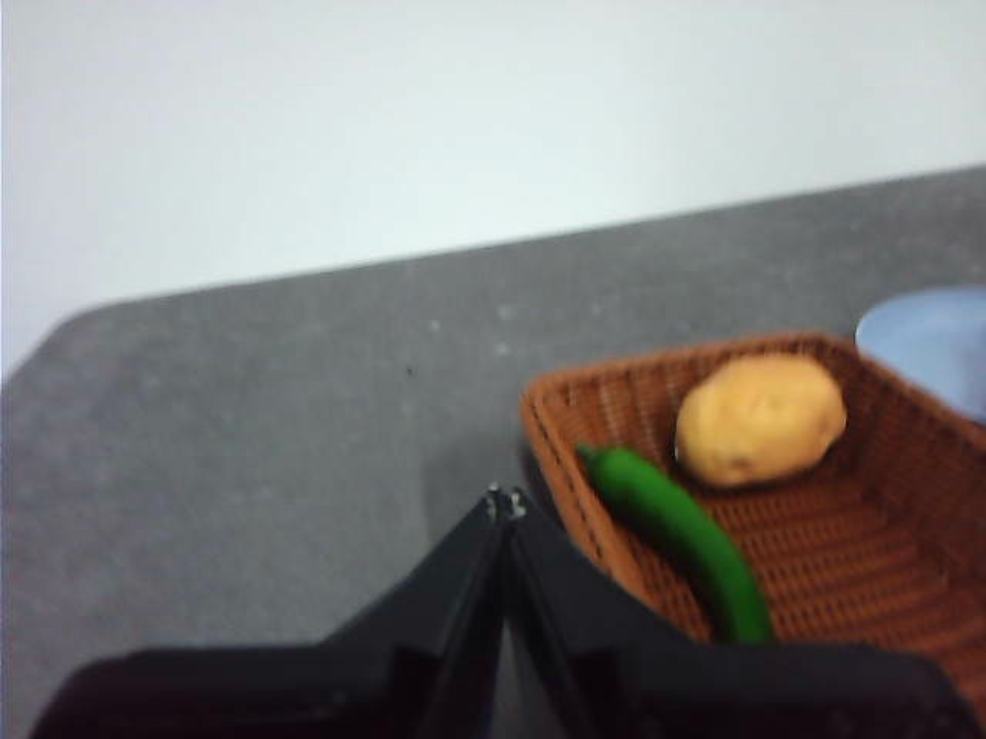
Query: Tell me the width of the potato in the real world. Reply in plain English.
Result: That'd be about 3.4 inches.
